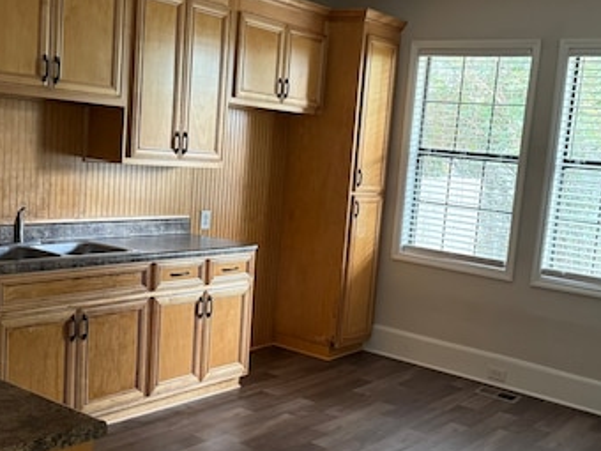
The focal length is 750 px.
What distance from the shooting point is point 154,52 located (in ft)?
13.3

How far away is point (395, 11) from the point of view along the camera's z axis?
5374 mm

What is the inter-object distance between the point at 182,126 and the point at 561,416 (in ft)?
9.26

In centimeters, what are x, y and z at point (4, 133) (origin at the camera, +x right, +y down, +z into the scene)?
(-147, -46, 392)

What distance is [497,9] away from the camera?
491 cm

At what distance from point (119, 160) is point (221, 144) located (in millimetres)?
680

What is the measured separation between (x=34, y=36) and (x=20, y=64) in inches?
5.8

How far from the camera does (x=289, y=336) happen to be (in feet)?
18.0

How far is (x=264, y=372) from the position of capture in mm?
4948

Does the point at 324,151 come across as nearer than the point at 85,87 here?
No

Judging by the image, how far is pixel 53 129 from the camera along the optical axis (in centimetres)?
413

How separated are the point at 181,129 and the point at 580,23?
2.52m

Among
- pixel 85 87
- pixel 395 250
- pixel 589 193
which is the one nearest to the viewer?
pixel 85 87

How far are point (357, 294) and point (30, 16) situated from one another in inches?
111

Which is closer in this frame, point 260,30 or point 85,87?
point 85,87

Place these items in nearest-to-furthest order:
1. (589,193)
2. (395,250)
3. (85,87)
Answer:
(85,87) < (589,193) < (395,250)

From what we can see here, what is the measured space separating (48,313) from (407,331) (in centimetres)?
270

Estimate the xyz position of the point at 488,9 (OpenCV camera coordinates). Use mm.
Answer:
(1261, -1441, 4947)

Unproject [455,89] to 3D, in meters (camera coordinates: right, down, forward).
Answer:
(1.08, -0.94, 5.15)

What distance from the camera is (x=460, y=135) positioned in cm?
513

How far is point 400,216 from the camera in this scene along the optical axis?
5424 millimetres

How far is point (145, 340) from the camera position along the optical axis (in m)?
4.03
